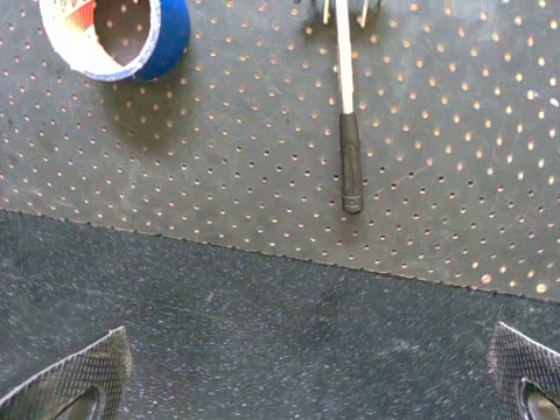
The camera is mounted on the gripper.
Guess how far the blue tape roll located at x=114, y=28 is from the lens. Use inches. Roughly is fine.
Its depth is about 13 in.
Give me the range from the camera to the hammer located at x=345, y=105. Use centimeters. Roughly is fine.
Roughly 31 cm from the viewpoint.
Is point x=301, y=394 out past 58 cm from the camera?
no
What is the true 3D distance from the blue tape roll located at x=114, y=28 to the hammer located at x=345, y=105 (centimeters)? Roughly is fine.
That's roughly 20 cm.
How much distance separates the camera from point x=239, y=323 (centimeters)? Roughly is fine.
The depth is 31 cm.
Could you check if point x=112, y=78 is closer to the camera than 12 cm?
no
